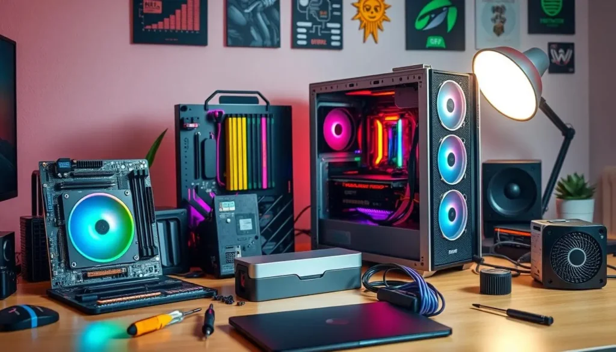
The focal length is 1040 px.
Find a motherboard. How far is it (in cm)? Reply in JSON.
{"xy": [99, 221], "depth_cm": 199.0}
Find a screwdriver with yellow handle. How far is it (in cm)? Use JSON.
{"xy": [157, 322], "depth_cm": 167.6}
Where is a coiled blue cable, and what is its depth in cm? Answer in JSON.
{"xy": [412, 287], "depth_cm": 183.7}
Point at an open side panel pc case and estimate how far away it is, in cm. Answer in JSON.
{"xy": [399, 166], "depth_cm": 225.4}
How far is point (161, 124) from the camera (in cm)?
241.0
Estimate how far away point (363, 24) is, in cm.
257.6
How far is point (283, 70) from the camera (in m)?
2.511
